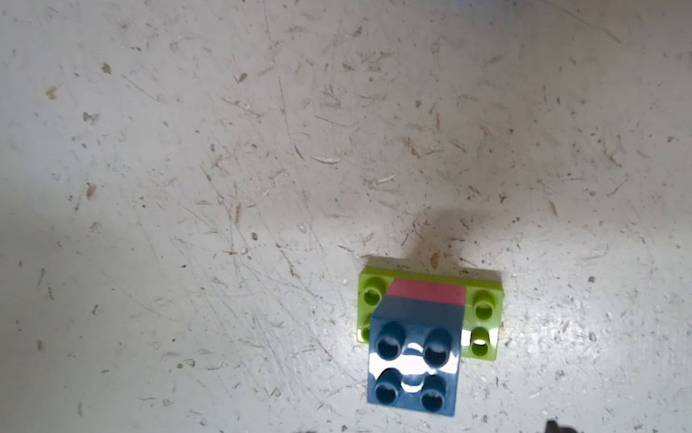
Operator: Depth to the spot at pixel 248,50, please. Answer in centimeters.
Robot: 18.5
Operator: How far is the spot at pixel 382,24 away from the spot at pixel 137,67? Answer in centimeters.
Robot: 11.5
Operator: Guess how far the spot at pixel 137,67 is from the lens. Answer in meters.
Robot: 0.203
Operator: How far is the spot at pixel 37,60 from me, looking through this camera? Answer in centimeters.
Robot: 21.8
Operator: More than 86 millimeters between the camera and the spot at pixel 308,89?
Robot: Yep.
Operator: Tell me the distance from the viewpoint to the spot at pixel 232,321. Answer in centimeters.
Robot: 20.8
